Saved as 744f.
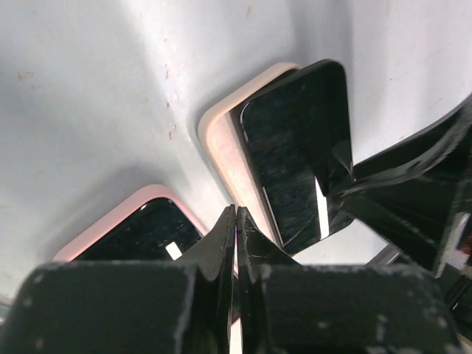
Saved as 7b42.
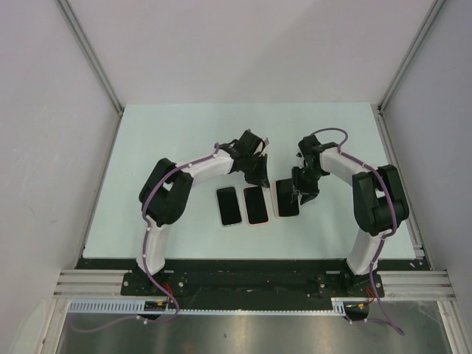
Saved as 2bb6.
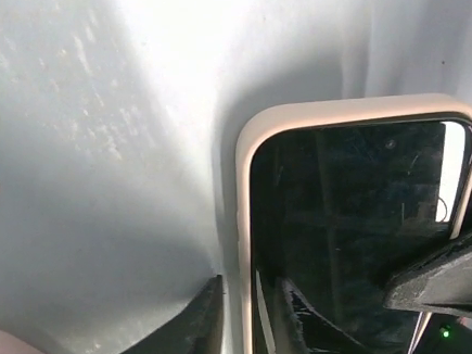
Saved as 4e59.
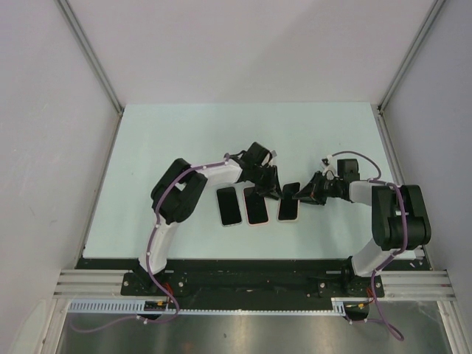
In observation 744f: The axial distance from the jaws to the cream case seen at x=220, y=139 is 44 millimetres.
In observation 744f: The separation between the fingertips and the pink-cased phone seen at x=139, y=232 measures 53 millimetres.
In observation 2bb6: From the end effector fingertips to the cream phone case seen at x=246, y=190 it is 40 millimetres.
